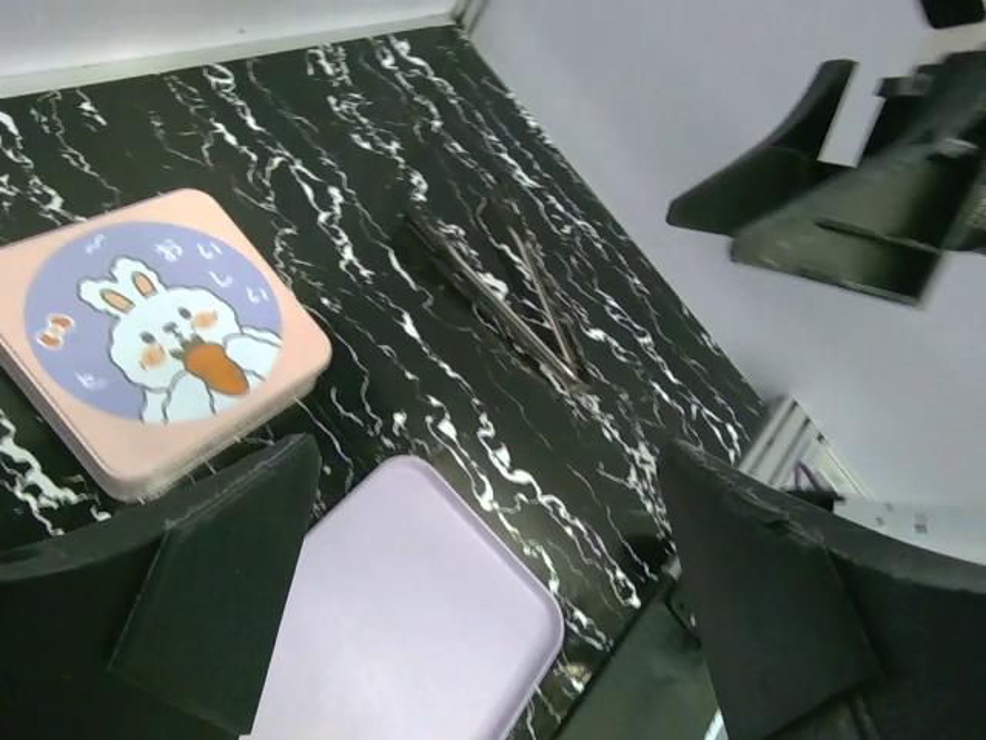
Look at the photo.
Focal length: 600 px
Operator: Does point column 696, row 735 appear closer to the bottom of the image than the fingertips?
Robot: yes
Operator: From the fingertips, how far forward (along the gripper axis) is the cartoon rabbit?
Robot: around 20.5 centimeters
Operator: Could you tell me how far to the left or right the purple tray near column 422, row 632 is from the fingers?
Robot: 5.7 centimeters to the left
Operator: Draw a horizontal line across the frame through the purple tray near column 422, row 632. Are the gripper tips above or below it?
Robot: above
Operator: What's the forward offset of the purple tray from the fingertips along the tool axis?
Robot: around 7.2 centimeters
